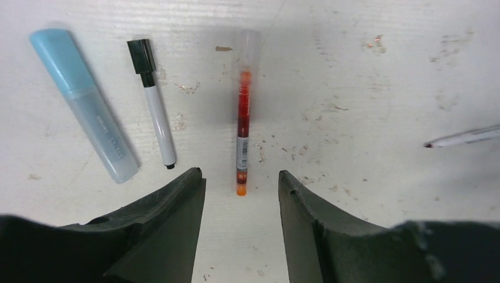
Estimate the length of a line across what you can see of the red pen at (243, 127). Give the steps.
True size ~ 14.0 cm
Edge pixels: (240, 195), (249, 30)
Apparent size = sqrt((249 - 240)**2 + (195 - 30)**2) = 165 px
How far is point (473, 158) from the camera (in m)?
0.261
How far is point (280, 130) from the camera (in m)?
0.226
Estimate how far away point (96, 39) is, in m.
0.183
